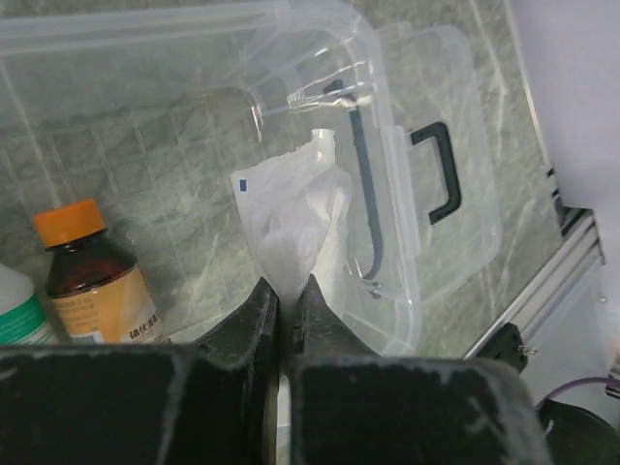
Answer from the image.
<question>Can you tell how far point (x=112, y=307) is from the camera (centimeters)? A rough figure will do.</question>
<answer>19</answer>
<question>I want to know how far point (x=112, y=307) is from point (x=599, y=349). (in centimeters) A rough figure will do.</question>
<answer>65</answer>
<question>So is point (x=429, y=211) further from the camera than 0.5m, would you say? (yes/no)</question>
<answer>no</answer>
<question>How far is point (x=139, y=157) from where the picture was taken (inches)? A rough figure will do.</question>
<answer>9</answer>
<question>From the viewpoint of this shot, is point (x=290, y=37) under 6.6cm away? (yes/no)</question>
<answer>no</answer>
